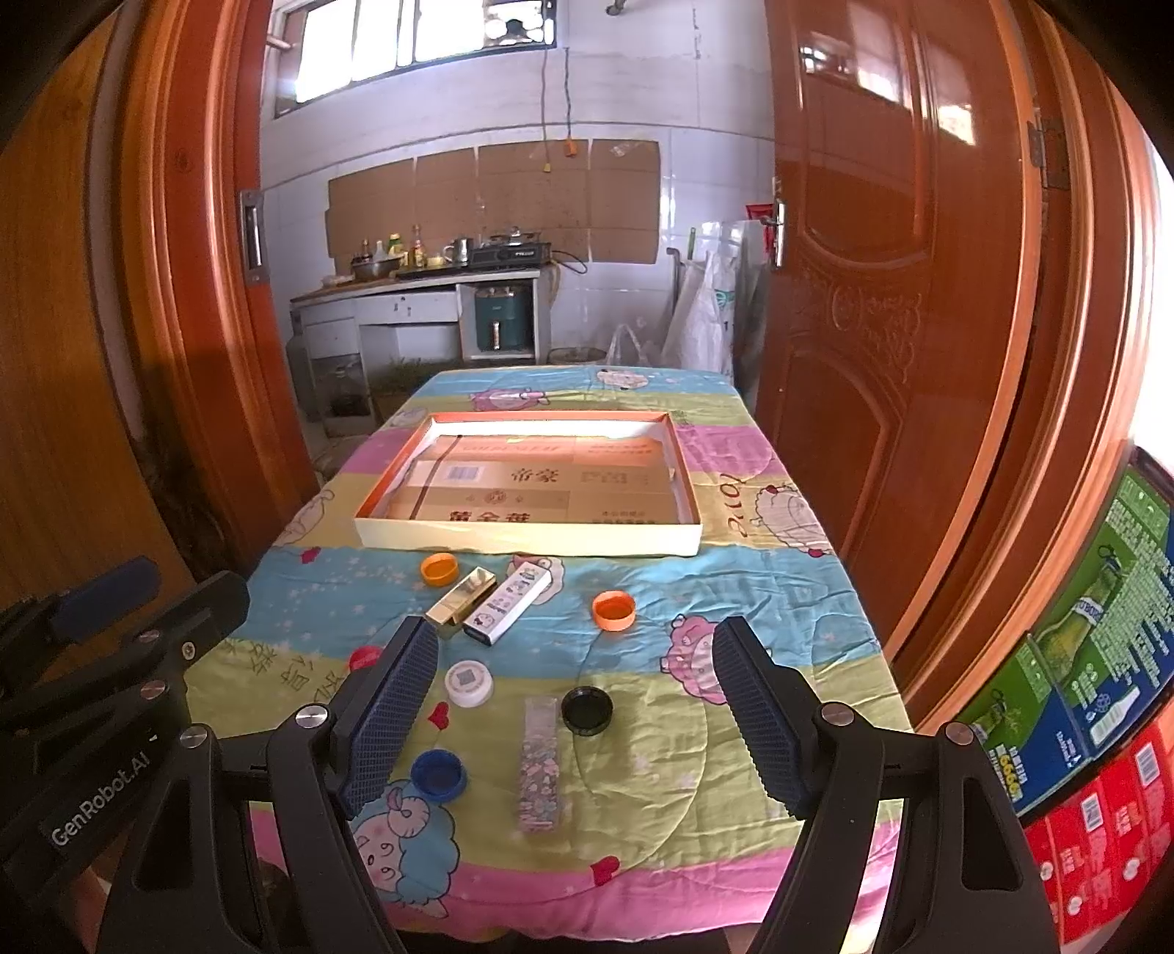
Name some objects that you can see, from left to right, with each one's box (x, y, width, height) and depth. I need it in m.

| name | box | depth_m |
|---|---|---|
| shallow cardboard box | [355, 411, 346, 145] | 0.366 |
| blue bottle cap | [409, 749, 58, 55] | 0.208 |
| orange bottle cap | [420, 553, 39, 34] | 0.352 |
| white bottle cap | [445, 660, 48, 48] | 0.257 |
| black gas stove | [469, 241, 82, 28] | 1.575 |
| black bottle cap | [561, 686, 52, 51] | 0.244 |
| orange bottle cap | [592, 591, 44, 42] | 0.316 |
| white plastic bag | [660, 223, 83, 156] | 1.486 |

